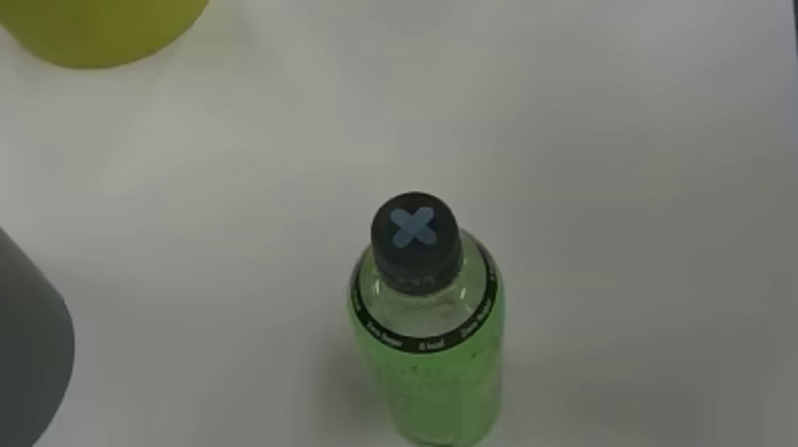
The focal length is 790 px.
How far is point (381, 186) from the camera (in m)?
0.518
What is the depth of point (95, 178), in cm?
52.6
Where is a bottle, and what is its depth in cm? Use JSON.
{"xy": [428, 309], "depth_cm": 28.9}
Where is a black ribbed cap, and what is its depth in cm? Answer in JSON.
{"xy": [412, 242], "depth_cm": 26.6}
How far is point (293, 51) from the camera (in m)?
0.569
